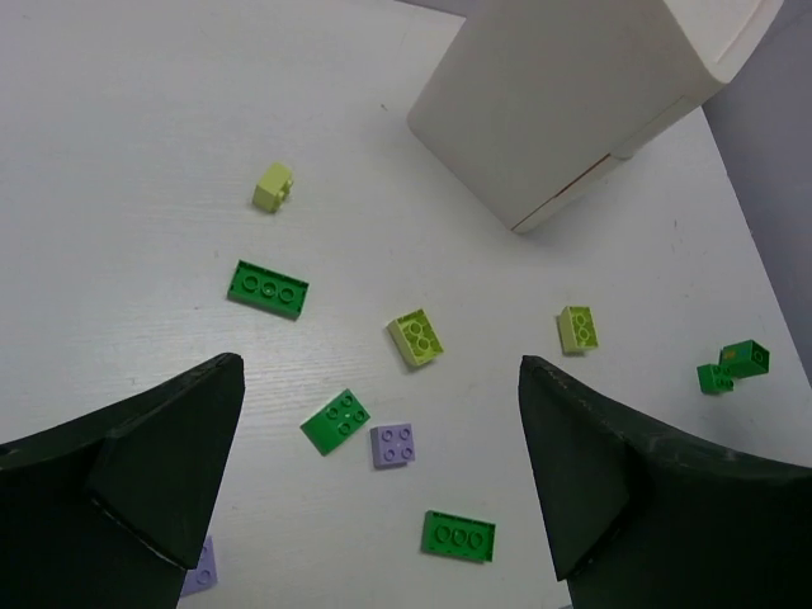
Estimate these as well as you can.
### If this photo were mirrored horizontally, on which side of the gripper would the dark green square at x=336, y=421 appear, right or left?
Right

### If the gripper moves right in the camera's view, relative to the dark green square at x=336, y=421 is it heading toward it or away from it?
Away from it

